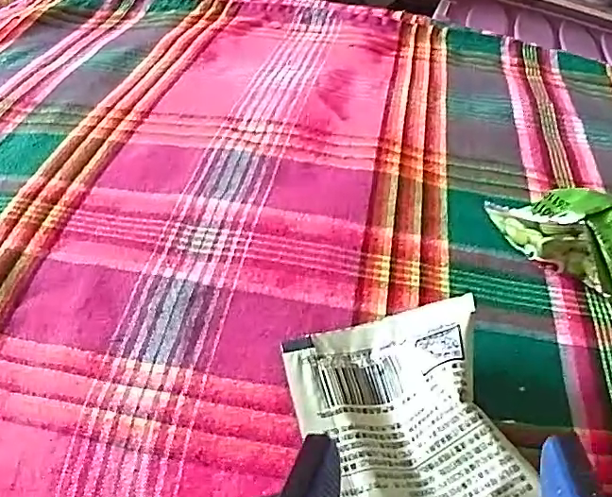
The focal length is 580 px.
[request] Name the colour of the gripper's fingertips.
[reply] Dark blue
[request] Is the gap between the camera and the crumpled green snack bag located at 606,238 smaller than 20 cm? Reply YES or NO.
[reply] YES
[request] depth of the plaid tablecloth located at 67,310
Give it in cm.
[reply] The plaid tablecloth located at 67,310 appears at a camera distance of 17.6 cm.
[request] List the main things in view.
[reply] Patterned cloth, packet with a barcode, green packet, gripper tips
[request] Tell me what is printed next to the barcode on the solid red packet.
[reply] The packet with the barcode is whitish, not red.
